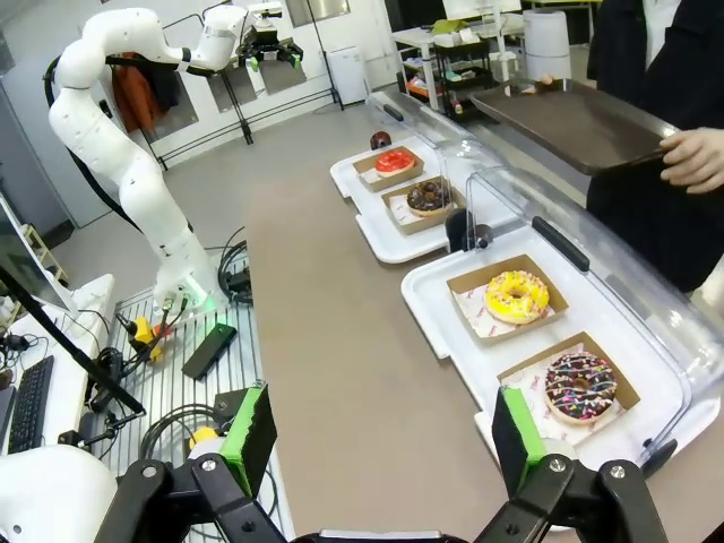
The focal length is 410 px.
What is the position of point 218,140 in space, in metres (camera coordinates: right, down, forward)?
(-1.532, -1.492, 4.006)

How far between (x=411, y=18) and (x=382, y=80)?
779 millimetres

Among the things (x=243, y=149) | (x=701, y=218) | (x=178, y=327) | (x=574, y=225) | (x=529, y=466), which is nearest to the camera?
(x=529, y=466)

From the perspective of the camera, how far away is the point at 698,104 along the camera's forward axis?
0.456m

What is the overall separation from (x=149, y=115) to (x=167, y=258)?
3.322 meters

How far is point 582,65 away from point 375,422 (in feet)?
15.385

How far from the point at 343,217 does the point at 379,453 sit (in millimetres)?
536

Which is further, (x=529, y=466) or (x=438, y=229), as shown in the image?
(x=438, y=229)

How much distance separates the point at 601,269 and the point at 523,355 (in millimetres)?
196

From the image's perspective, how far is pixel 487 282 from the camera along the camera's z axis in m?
0.635

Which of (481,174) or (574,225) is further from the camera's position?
(481,174)

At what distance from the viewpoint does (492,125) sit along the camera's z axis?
2.968 meters

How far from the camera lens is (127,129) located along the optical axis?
11.192ft

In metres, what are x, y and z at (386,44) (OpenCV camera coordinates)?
(0.245, -2.521, 3.874)

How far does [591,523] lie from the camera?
8.8cm

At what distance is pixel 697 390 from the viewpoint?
0.265 m

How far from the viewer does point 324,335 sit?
0.653m

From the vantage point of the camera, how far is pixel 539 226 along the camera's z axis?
420 millimetres

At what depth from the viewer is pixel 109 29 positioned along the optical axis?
619 mm

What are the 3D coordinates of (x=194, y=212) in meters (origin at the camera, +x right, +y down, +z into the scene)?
(-1.329, -0.545, 3.013)

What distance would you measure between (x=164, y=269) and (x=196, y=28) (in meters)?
3.333

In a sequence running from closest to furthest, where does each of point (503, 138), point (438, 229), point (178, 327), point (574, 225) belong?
point (574, 225), point (438, 229), point (178, 327), point (503, 138)

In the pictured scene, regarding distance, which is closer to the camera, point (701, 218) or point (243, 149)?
point (701, 218)
